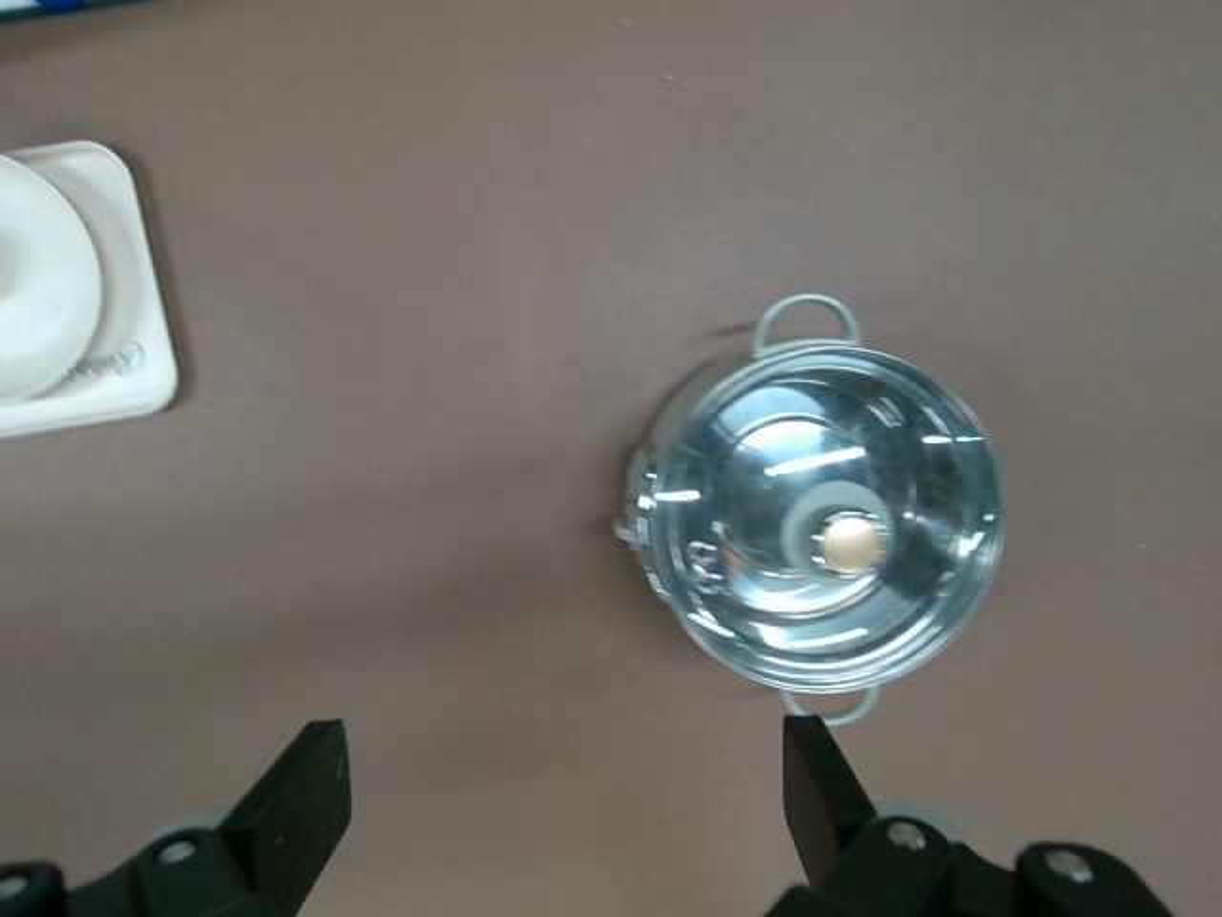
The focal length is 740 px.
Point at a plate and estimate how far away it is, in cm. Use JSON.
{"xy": [48, 256], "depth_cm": 60.1}
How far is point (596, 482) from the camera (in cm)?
63.0
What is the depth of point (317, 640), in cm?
64.8
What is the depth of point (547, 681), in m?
0.653
